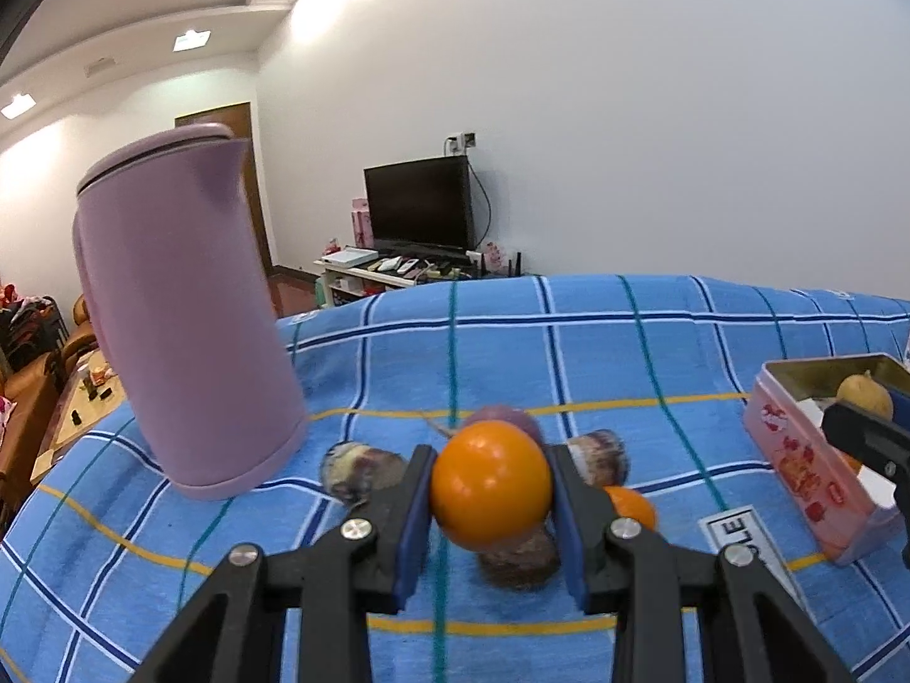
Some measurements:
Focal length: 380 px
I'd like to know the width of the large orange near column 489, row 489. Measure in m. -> 0.033 meters.
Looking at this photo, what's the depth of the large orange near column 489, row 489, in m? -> 0.094 meters.
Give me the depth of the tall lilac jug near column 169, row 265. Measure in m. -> 0.148 meters.
